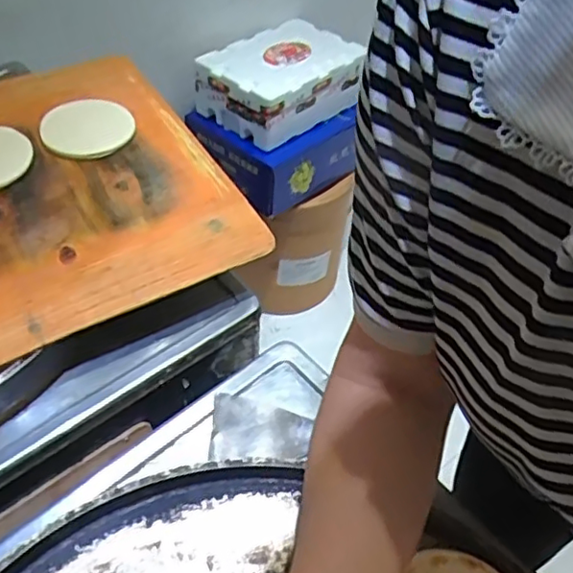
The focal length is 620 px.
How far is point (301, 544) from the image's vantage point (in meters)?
0.388

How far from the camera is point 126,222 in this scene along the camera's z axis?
0.702 m

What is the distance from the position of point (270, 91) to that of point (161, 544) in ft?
3.209

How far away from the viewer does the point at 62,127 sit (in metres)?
0.837

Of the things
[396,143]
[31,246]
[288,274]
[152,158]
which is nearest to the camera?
[396,143]

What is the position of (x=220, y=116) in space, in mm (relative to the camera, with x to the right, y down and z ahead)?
(-146, -376, 1381)

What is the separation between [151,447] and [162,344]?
122 millimetres

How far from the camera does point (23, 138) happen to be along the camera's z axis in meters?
0.836

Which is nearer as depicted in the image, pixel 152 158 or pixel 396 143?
pixel 396 143

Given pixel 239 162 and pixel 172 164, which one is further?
pixel 239 162

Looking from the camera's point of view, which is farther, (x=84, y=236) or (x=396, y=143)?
(x=84, y=236)

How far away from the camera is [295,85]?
1.292 metres

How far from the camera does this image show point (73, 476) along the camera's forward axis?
2.144ft

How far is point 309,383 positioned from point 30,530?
0.289 metres

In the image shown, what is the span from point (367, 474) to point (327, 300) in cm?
133.2

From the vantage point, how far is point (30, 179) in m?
0.759

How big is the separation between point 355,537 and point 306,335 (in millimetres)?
1266

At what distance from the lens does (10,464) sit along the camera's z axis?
1.922 ft

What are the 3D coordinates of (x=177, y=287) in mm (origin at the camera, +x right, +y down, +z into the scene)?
(-113, 1, 646)

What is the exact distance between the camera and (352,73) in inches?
55.28

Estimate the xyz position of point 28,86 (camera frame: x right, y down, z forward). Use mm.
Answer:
(-361, -279, 874)

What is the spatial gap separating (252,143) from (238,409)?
867 mm

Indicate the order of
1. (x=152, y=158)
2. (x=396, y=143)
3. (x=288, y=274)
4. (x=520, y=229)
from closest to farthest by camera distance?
(x=520, y=229) → (x=396, y=143) → (x=152, y=158) → (x=288, y=274)
